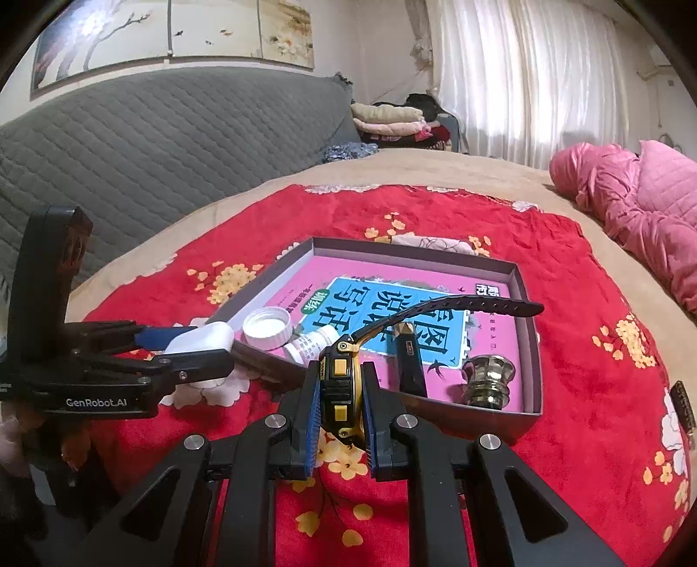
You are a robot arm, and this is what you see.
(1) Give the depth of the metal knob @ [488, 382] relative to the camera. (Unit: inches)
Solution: Approx. 6.3 inches
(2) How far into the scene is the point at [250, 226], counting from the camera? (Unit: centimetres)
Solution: Approx. 54.2 centimetres
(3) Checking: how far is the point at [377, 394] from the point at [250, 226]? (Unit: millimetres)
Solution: Approx. 533 millimetres
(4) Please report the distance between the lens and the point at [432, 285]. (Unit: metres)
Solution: Approx. 0.320 metres
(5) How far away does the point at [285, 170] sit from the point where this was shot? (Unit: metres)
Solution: Approx. 1.107 metres
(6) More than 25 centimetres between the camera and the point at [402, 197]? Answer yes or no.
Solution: Yes
